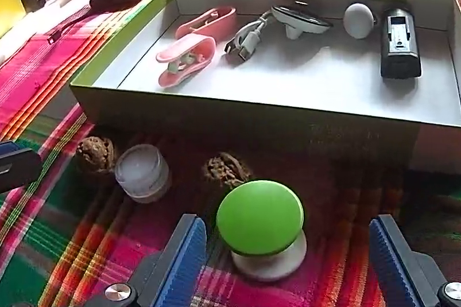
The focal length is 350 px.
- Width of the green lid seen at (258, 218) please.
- 0.033 meters.
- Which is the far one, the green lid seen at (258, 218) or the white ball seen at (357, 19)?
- The white ball.
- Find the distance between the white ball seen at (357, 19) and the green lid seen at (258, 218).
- 0.172 meters.
